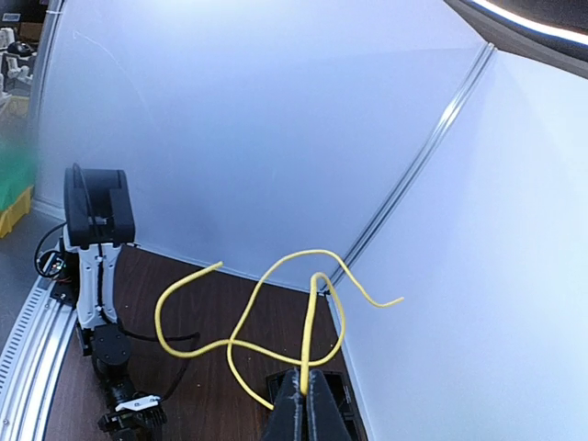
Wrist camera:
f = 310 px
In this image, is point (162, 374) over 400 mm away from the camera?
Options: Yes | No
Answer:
Yes
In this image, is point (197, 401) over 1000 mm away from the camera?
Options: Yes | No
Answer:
No
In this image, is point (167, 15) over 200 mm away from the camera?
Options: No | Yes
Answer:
Yes
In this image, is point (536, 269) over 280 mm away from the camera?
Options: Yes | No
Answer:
Yes
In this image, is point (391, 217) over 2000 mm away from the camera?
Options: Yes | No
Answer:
No
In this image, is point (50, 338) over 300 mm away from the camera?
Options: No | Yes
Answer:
Yes
